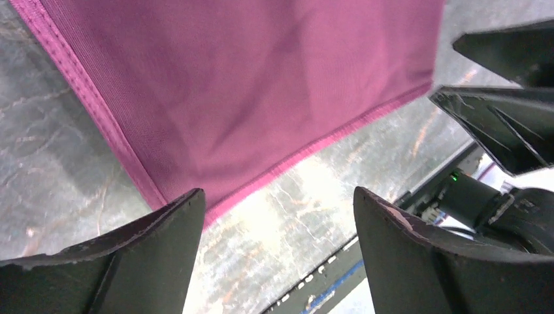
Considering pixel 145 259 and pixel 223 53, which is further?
pixel 223 53

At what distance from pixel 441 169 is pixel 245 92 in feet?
1.140

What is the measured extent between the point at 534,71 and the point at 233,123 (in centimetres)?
22.6

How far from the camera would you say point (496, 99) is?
0.174 meters

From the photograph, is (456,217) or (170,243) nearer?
(170,243)

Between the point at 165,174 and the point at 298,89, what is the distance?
0.312 feet

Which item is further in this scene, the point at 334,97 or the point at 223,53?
the point at 334,97

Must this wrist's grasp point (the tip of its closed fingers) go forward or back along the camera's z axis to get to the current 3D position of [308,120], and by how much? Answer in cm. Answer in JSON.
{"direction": "forward", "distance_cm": 4.8}

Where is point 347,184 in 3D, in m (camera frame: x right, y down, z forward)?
(0.062, 0.025, 0.268)

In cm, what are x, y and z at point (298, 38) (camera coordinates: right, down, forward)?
(1.0, -6.9, 16.3)

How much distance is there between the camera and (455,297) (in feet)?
0.204

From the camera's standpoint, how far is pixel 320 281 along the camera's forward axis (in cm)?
33.3

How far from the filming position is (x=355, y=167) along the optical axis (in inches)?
10.40

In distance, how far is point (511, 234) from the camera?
31.9 cm

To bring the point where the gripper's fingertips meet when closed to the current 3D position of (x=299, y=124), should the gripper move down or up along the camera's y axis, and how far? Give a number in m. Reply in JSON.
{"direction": "up", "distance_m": 0.041}

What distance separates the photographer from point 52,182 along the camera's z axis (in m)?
0.125

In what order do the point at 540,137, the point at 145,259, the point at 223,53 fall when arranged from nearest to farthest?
the point at 145,259, the point at 223,53, the point at 540,137

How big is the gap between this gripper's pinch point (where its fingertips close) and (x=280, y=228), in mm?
99

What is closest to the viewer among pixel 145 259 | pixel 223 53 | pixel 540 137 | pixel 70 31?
pixel 145 259

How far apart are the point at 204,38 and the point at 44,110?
73 millimetres

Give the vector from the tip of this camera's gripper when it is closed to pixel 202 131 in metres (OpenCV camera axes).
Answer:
(-0.041, -0.033, 0.005)

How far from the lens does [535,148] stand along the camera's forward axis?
0.177 metres

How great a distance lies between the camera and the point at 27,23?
0.097 meters

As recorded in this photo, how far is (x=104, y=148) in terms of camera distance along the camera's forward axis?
0.429ft

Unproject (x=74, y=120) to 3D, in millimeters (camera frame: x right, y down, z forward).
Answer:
(-88, -16, 119)

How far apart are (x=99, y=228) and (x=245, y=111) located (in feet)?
0.327

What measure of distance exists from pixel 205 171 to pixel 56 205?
0.235 ft
